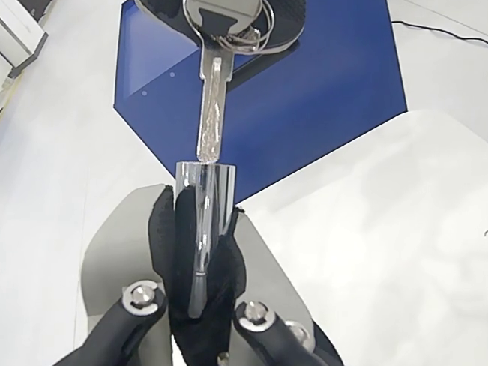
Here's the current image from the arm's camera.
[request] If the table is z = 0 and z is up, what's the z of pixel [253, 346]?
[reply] 0.321 meters.
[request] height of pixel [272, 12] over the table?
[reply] 0.349 meters.
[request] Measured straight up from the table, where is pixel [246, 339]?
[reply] 0.321 meters.
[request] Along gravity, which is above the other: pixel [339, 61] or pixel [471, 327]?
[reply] Pixel [339, 61].
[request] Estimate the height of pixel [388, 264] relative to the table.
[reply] 0.000 meters.
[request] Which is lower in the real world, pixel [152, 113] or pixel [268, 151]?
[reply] Pixel [268, 151].
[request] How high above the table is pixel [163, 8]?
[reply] 0.369 meters.
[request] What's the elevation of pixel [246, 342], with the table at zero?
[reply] 0.321 meters.
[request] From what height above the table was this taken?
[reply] 0.398 meters.
